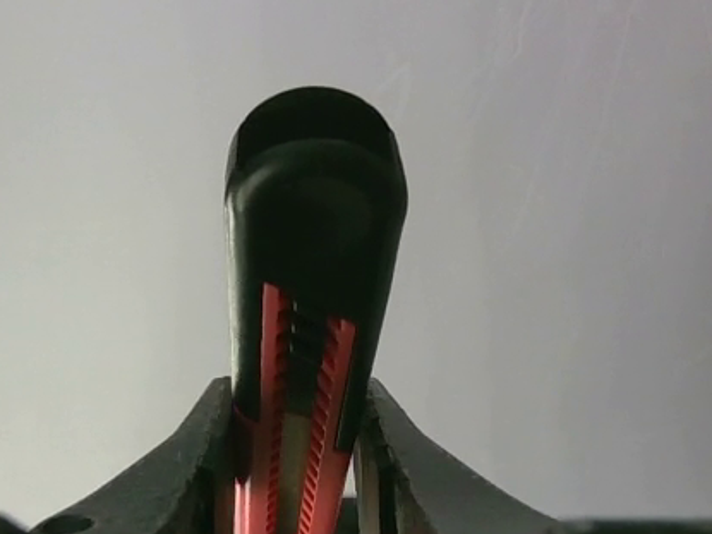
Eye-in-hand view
Operator: Does the camera see the utility knife located at (297, 467) at a greater distance than point (697, 368)? Answer in JSON.
Robot: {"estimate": false}
Operator: the depth at point (189, 134) (cm)? Answer in JSON.
Robot: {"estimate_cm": 58.0}
Operator: Calculate the distance from the utility knife located at (297, 467) to point (416, 57). In cm, please. Answer in JSON.
Robot: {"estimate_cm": 47.4}
Operator: I need the actual distance from point (189, 134) to point (594, 263), not the on-screen one. In cm, please. Answer in JSON.
Robot: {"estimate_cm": 35.6}
Operator: what's the real distance point (697, 368) to point (651, 404)
In cm, please. Answer in JSON.
Robot: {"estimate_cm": 4.6}
Operator: If you stretched a string from point (170, 273) straight to point (88, 86), how long would it be (cm)? Answer in JSON.
Robot: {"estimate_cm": 17.8}
Operator: What depth would a depth sensor at the camera report for point (170, 273) (cm)? Answer in JSON.
Robot: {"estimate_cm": 59.6}
